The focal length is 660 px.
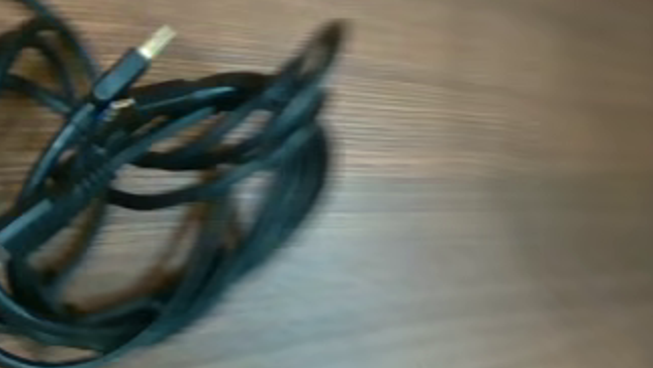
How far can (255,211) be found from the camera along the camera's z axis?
289 millimetres

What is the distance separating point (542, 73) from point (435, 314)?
0.184 meters

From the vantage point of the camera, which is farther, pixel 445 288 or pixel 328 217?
pixel 445 288

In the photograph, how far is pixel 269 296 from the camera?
30.4 cm

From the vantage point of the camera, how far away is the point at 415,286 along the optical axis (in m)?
0.369

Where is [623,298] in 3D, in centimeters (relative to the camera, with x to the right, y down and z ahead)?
(23.5, 9.1, 53.0)

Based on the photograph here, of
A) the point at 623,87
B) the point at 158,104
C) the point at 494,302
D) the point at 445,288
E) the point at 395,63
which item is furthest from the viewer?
the point at 623,87

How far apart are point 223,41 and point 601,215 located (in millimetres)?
342

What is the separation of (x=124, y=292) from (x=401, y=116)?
0.180m

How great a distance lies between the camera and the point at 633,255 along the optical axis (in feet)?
1.769

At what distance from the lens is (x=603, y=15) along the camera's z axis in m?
0.507

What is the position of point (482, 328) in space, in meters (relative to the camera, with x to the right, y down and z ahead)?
(0.096, 0.090, 0.410)

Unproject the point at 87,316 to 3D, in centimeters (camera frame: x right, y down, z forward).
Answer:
(-9.2, 5.1, 24.3)

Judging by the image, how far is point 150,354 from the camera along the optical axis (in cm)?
26.3

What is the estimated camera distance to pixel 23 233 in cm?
20.1

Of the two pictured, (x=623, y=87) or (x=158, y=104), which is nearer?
(x=158, y=104)

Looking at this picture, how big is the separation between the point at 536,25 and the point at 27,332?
36.9 centimetres

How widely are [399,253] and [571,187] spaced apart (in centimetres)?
18.0

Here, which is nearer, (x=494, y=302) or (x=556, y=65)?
(x=494, y=302)

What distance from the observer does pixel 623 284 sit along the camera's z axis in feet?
1.737

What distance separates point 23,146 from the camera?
0.232 m

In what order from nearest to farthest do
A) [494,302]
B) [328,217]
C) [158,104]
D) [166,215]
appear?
[158,104], [166,215], [328,217], [494,302]

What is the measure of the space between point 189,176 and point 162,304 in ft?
0.179
